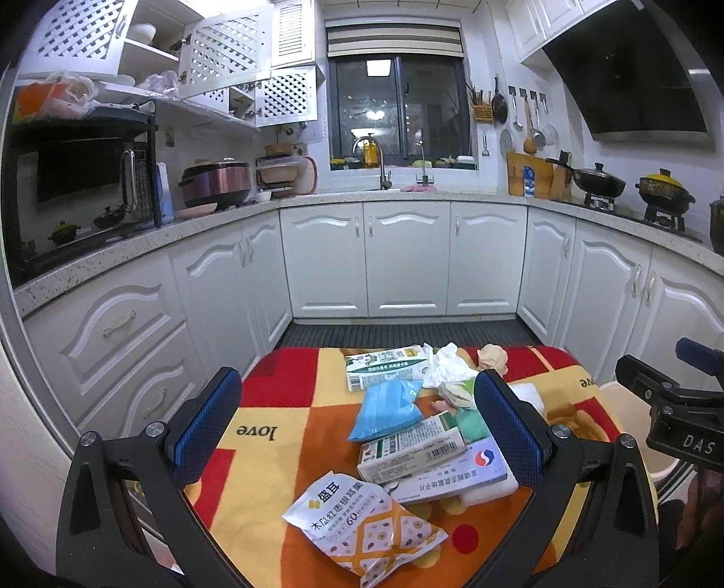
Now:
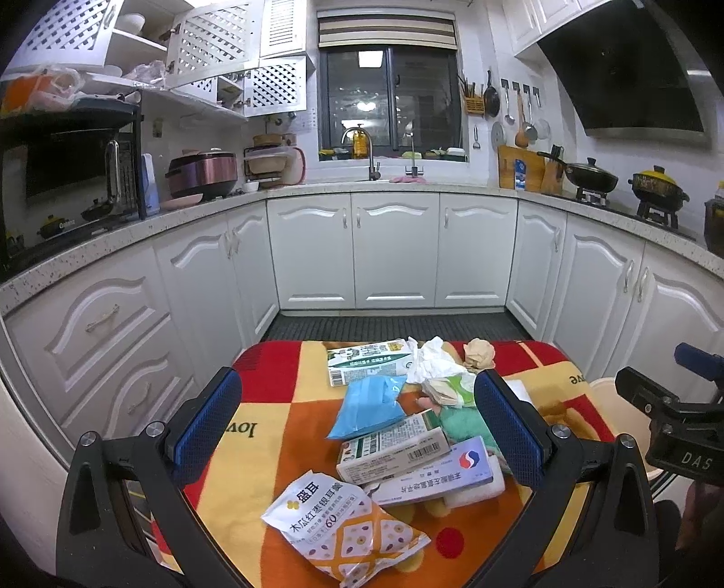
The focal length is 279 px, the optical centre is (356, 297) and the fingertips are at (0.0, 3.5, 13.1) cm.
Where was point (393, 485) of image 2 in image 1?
[411, 483]
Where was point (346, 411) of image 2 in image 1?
[365, 414]
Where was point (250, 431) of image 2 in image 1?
[271, 435]
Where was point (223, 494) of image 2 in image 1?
[243, 494]
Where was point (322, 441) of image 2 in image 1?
[342, 442]
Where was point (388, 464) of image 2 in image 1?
[407, 463]
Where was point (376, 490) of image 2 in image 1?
[395, 489]
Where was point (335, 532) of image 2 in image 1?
[356, 529]
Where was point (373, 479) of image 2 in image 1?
[392, 478]
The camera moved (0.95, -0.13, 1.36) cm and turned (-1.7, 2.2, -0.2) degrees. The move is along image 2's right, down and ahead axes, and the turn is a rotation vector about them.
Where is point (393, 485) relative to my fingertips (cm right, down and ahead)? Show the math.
Same point in image 1: (411, 483)
Lens distortion: too large to triangulate
Depth: about 20.7 cm
Right of the camera: about 3.3 cm
Down from the camera: about 16.8 cm
Offset = (right, down, depth) - fingertips = (3.3, 16.8, 20.7) - (0.0, 3.5, 13.1) = (3.3, 13.3, 7.6) cm
If I closed now, would that point be between the fingertips? no
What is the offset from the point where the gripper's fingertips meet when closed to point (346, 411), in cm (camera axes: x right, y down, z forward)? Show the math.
Same point in image 1: (365, 414)
Lens distortion: small
Corrected for the turn = (365, 414) rotated by (1.7, -2.2, 0.2) degrees = (354, 404)
Disparity in x = 354 - 346 = 8 px, too small to triangulate
Depth: about 30.0 cm
Right of the camera: about -1.2 cm
Down from the camera: about 13.0 cm
Offset = (right, down, depth) - fingertips = (-1.2, 13.0, 30.0) - (0.0, 3.5, 13.1) = (-1.2, 9.5, 16.9) cm
If I closed now, would that point be between the fingertips? no
